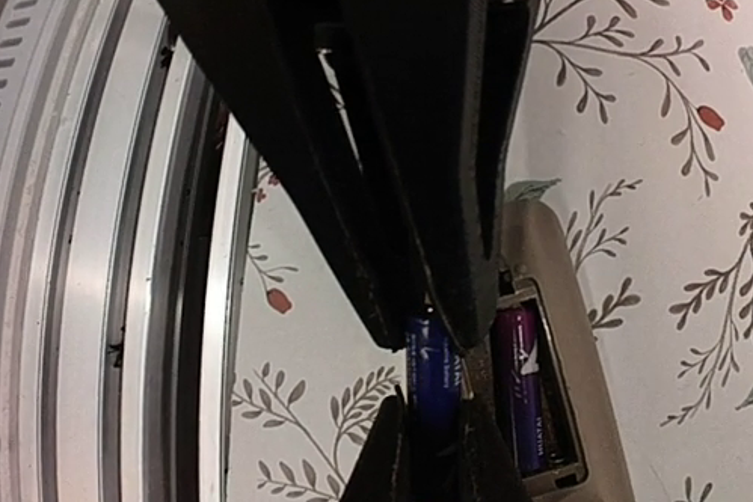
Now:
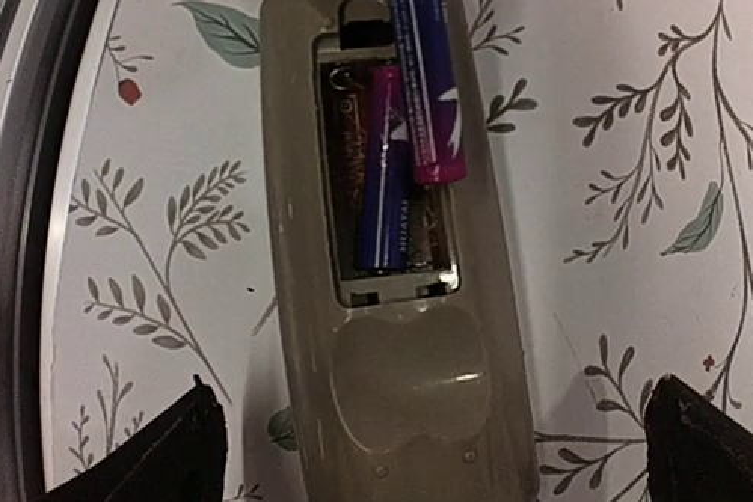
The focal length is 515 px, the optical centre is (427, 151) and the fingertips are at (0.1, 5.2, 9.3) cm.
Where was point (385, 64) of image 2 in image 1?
[509, 310]
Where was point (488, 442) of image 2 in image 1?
out of view
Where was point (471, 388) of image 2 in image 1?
out of view
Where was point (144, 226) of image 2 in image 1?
[309, 420]
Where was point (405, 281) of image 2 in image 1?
[545, 477]
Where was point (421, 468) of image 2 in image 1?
out of view
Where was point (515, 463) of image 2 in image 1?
out of view
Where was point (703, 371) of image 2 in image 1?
out of view
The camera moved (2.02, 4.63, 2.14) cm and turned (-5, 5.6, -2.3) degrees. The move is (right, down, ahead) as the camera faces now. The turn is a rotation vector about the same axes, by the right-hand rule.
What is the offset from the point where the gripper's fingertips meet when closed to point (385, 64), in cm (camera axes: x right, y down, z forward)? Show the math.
Same point in image 1: (509, 310)
Lens distortion: small
Corrected for the turn = (509, 310) rotated by (5, -5.6, 2.3) degrees = (451, 263)
Parallax in y = 263 - 64 = 199 px
Pixels from centre = 263 - 151 = 112 px
Depth = (focal length * move down - pixels from centre * move ahead) / parallax = (515 * 4.63 - 112 * 2.14) / 199 = (2384.45 - 239.68) / 199 = 2144.77 / 199 = 10.8 cm
Right of the camera = (x - centre x) * depth / focal length = (385 - 427) * 10.8 / 515 = -0.9 cm
Down from the camera = (y - centre y) * depth / focal length = (64 - 151) * 10.8 / 515 = -1.8 cm
Offset = (right, down, depth) - fingertips = (-0.9, -1.8, 10.8) - (0.1, 5.2, 9.3) = (-1.0, -7.0, 1.5) cm
Between the fingers? no
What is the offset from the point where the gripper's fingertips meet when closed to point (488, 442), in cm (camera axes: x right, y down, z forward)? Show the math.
Same point in image 1: out of view, so can't triangulate
Depth ≈ 8.7 cm
Right of the camera ≈ 1.2 cm
Down from the camera ≈ 5.6 cm
Offset = (right, down, depth) - fingertips = (1.2, 5.6, 8.7) - (0.1, 5.2, 9.3) = (1.1, 0.4, -0.6) cm
Between the fingers? yes
